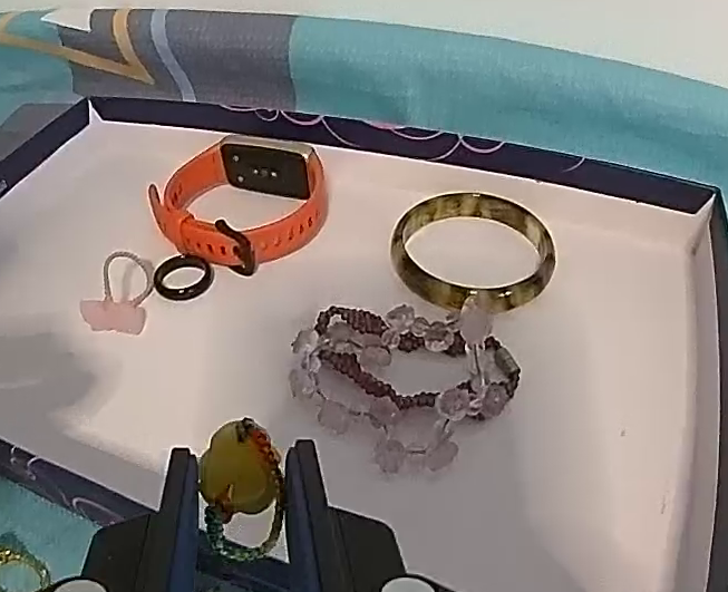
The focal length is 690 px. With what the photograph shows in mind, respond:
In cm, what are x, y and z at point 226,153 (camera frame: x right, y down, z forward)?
(-5.7, -6.1, 28.2)

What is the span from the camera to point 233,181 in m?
0.292

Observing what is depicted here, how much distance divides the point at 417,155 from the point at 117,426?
159 mm

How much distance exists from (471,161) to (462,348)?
87 millimetres

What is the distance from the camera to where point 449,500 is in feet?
0.603

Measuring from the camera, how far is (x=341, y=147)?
286 mm

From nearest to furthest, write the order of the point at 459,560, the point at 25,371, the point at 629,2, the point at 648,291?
1. the point at 459,560
2. the point at 25,371
3. the point at 648,291
4. the point at 629,2

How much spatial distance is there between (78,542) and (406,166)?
19.0 cm

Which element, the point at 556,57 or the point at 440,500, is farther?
the point at 556,57

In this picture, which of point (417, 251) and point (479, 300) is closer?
point (479, 300)

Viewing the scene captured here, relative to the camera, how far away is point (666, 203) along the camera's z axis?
0.250m

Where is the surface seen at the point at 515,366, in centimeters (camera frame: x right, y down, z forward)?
(4.9, 2.2, 21.4)

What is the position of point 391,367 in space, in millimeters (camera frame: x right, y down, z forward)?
(9, 22, 216)

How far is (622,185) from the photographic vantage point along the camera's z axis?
0.253 meters

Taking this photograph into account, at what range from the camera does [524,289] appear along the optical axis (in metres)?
0.233

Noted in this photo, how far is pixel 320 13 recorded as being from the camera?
34.7 centimetres

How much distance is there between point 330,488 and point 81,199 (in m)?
0.190

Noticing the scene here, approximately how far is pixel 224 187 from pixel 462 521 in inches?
7.17

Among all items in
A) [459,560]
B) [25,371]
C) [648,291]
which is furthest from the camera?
[648,291]

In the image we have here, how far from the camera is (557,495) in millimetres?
183

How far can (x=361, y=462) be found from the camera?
0.193 m

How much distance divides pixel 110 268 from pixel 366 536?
195 millimetres

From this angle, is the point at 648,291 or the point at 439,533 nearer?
the point at 439,533
